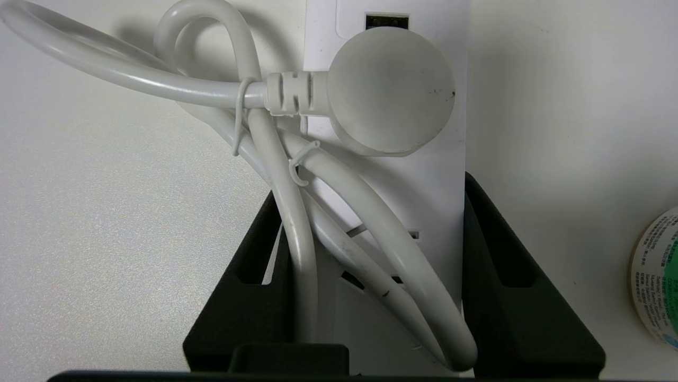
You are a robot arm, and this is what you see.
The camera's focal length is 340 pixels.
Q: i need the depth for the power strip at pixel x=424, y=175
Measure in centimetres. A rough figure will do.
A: Approx. 11 cm.
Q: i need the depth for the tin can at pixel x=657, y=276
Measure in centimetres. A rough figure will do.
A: Approx. 12 cm.
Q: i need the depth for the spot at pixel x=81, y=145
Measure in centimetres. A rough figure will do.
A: Approx. 13 cm.
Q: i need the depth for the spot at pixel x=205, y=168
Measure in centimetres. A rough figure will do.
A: Approx. 13 cm.
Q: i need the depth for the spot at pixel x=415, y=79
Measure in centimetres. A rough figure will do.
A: Approx. 9 cm.
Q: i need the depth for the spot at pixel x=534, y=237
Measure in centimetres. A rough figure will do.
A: Approx. 14 cm.
